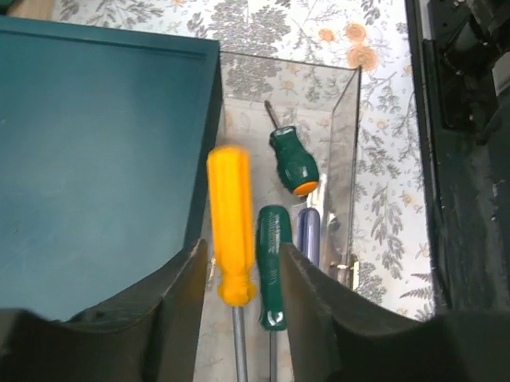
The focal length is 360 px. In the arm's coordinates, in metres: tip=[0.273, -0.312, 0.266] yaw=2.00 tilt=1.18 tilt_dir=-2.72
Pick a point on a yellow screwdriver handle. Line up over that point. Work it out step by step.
Yellow screwdriver handle: pixel (229, 175)
Going straight down, the gripper lands at: (242, 249)
Offset right in the image: about -0.006 m
Offset up in the image: about 0.026 m
Image right, in the arm's axes = (cos(yaw), sin(yaw)) = (cos(2.00), sin(2.00)) = (-0.416, 0.909)
Image up, in the arm's axes = (-sin(yaw), cos(yaw)) = (-0.909, -0.416)
Move = offset right * image right + offset up * image up = -0.006 * (-0.416, 0.909) + 0.026 * (-0.909, -0.416) = (-0.021, -0.016) m
New position = tip + move = (0.273, -0.312) + (-0.021, -0.016) = (0.252, -0.328) m
Distance to move = sqrt((-0.021)^2 + (-0.016)^2) = 0.026 m
Lined up already (within 0.02 m)? 0.026 >= 0.02, so no
